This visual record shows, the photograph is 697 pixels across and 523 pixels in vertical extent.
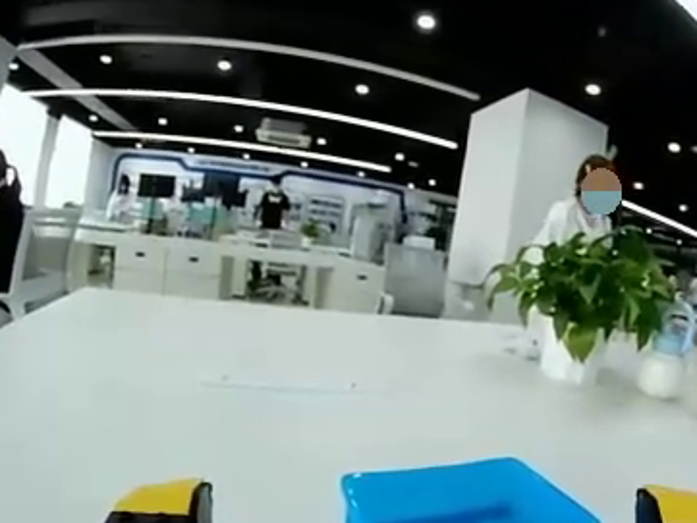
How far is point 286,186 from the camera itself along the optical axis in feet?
16.727

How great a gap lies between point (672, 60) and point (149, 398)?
10.729 feet

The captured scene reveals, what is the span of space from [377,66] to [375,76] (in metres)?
0.366

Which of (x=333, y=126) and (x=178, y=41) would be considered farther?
(x=333, y=126)

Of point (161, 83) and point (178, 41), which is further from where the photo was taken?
point (161, 83)

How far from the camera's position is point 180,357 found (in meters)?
0.623

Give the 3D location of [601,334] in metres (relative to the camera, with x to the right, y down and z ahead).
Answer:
(0.480, 0.138, 0.661)

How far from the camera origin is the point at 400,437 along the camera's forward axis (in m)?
0.460

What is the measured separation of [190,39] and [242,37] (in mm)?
512

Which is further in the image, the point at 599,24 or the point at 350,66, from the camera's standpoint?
the point at 350,66

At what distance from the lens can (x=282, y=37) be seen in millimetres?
3181

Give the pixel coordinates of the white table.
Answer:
[80,408]

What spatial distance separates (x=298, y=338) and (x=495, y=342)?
0.540 metres

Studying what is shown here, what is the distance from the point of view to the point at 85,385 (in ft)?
1.477

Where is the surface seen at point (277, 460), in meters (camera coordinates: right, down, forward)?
(-0.080, 0.199, 0.378)

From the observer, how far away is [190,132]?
201.98 inches

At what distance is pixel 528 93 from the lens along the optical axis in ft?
9.507

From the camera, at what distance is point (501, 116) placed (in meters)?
3.251
